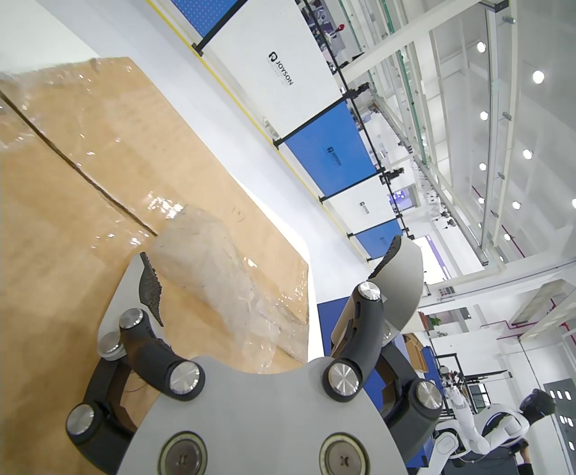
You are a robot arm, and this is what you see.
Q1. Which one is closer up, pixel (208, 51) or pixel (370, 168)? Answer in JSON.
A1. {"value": "pixel (208, 51)"}

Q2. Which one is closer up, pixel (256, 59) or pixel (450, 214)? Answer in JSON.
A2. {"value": "pixel (256, 59)"}

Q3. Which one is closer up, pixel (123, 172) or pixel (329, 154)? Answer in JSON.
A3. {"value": "pixel (123, 172)"}

